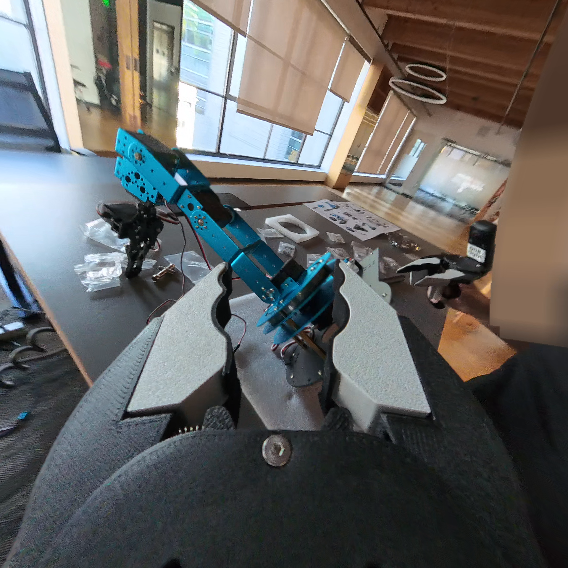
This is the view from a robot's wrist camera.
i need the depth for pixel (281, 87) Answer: 4.11 m.
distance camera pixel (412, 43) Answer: 4.81 m.
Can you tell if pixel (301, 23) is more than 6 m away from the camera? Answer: No.
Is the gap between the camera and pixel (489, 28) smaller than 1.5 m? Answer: No.
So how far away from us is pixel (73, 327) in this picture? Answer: 0.27 m.
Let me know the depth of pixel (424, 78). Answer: 3.69 m.
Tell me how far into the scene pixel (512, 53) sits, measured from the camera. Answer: 4.09 m.
